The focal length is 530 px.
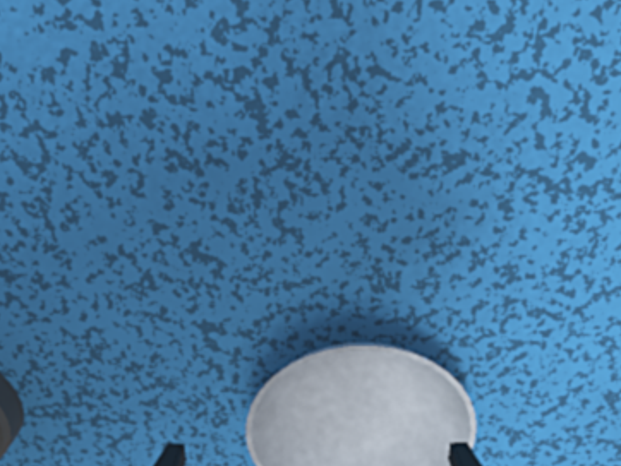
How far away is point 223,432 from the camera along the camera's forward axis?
1.077ft

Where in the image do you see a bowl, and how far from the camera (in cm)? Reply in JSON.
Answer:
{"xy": [359, 427], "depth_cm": 31.8}

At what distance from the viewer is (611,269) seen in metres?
0.28

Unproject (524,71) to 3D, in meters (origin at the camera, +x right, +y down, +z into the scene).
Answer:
(0.092, -0.068, 0.238)

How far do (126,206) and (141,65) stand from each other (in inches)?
2.65

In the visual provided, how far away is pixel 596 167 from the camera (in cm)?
25.4

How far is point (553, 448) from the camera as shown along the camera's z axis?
32.7cm

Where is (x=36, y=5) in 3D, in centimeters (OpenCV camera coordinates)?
(-11.3, -9.2, 23.3)

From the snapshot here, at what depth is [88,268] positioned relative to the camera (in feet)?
0.92

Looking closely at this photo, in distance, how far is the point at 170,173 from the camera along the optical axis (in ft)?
0.85

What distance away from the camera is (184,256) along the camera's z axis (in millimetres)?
278

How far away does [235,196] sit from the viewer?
26.4 cm
